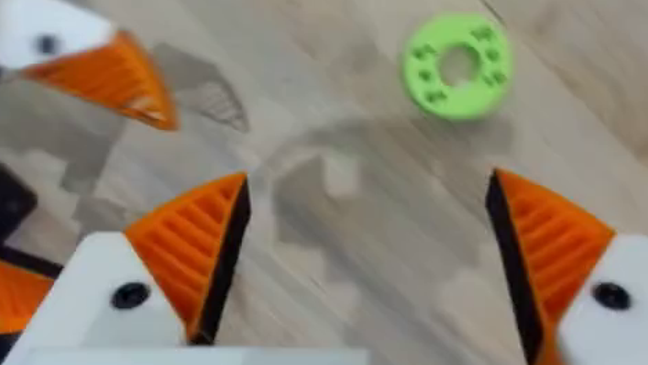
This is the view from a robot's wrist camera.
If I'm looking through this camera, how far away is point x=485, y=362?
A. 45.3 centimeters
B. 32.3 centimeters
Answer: A
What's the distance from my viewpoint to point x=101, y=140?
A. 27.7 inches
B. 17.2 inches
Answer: B
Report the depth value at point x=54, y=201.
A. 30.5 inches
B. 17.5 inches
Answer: B
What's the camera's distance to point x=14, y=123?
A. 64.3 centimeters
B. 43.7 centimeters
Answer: B
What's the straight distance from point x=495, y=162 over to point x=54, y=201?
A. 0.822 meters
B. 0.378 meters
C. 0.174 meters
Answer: B
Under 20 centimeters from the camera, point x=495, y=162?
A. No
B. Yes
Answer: A
